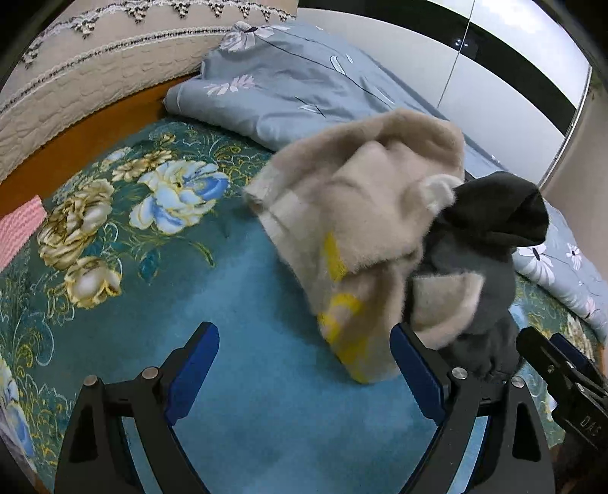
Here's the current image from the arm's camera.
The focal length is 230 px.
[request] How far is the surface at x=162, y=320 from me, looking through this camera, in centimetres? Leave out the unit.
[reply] 22.6
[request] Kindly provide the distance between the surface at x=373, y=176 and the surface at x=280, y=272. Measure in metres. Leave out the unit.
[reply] 0.163
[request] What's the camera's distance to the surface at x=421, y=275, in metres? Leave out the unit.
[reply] 0.231
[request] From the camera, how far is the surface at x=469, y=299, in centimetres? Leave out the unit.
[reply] 17.4
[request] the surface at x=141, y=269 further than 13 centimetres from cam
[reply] Yes.
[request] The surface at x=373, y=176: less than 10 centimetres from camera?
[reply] No.
